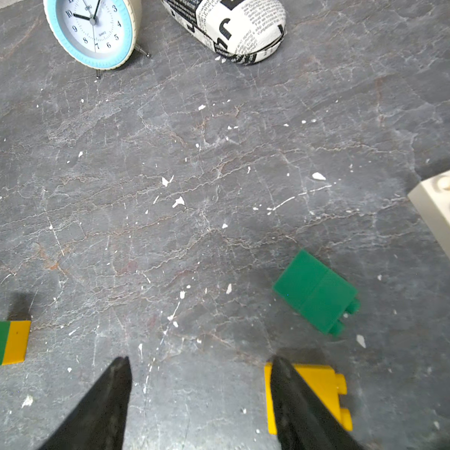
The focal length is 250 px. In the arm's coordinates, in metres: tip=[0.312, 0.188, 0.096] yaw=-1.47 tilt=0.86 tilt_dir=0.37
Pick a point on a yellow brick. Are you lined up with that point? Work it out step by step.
Yellow brick: at (16, 347)
Where the gripper would land if lowered vertically: (242, 349)
Gap right in the picture ≈ -0.190 m
Gap up in the picture ≈ -0.003 m
Picture right, in the arm's axes = (cos(yaw), sin(yaw)) = (cos(-1.47), sin(-1.47)) = (0.101, -0.995)
Picture up, in the arm's axes = (-sin(yaw), cos(yaw)) = (0.995, 0.101)
Move = gap right * picture right + gap up * picture up = -0.190 * (0.101, -0.995) + (-0.003) * (0.995, 0.101) = (-0.022, 0.189) m
Target = tip + move = (0.312, 0.188) + (-0.022, 0.189) = (0.290, 0.377) m
Distance to move = sqrt((-0.022)^2 + 0.189^2) = 0.190 m
Lined up (within 0.02 m)? 0.190 >= 0.02, so no
